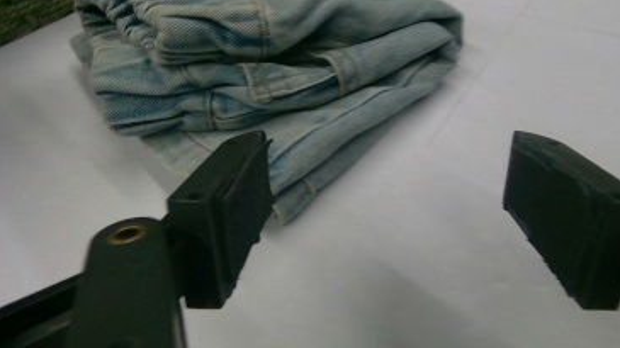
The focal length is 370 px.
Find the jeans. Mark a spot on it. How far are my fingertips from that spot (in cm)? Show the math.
Where the fingertips would meet: pixel (387, 165), depth ≈ 11.2 cm
Jeans: pixel (253, 34), depth ≈ 15.9 cm
Ahead = object depth - fingertip depth = 15.9 - 11.2 = 4.7 cm
Right of the fingertips ≈ -5.4 cm
Down from the fingertips ≈ -5.4 cm
Distance = √(ahead² + right² + down²) = √(4.7² + (-5.4)² + (-5.4)²) = 9.0 cm
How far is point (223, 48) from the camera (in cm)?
16.0
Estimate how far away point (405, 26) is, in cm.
18.9
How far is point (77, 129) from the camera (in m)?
0.21
